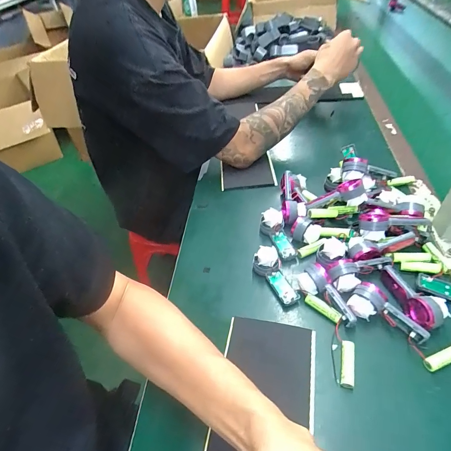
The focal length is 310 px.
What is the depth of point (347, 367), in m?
0.357
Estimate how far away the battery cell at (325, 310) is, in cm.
41.5
